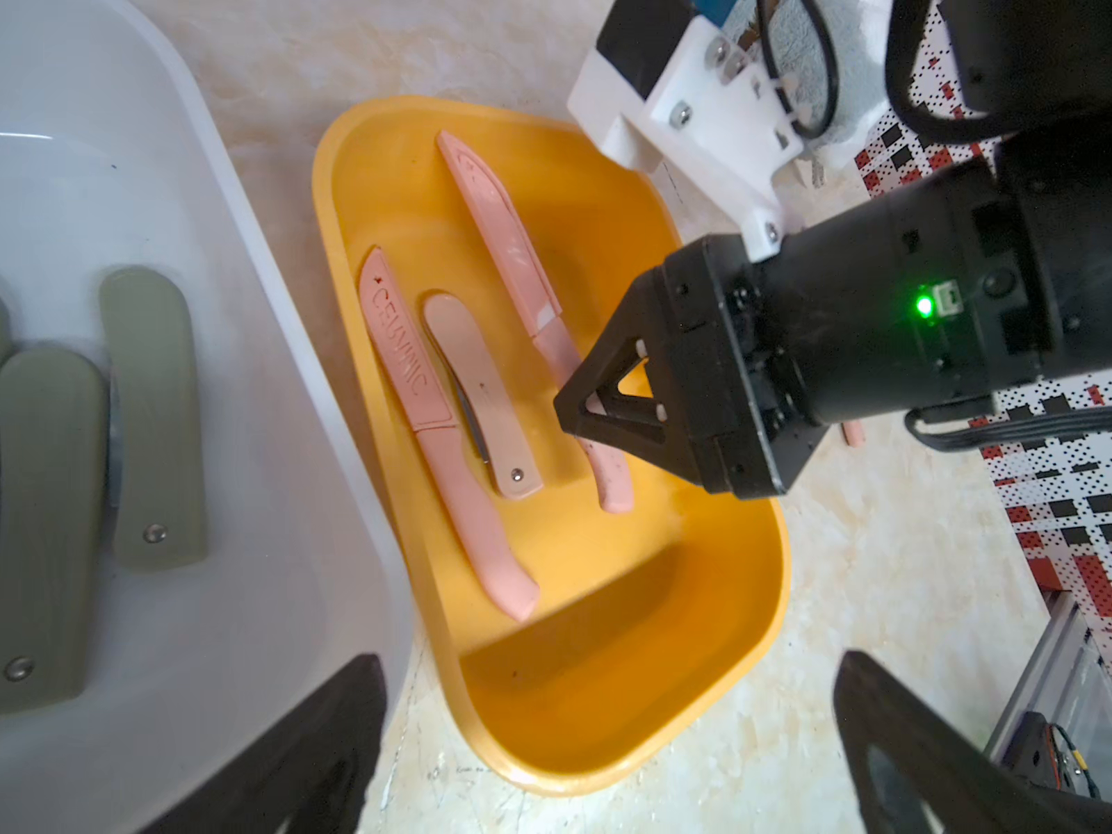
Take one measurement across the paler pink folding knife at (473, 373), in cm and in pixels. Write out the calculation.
Physical size ≈ 10.3 cm
Endpoints: (439, 293), (527, 497)
Apparent size = √((527 − 439)² + (497 − 293)²) = 222 px
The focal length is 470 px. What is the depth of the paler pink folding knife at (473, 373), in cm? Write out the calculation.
Depth = focal length × physical size / apparent size = 470 × 10.3 / 222 = 21.8 cm
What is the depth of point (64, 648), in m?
0.135
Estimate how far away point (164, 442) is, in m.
0.158
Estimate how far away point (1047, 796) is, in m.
0.339
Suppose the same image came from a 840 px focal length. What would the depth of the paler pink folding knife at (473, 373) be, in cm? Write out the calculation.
Depth = focal length × physical size / apparent size = 840 × 10.3 / 222 = 39.0 cm
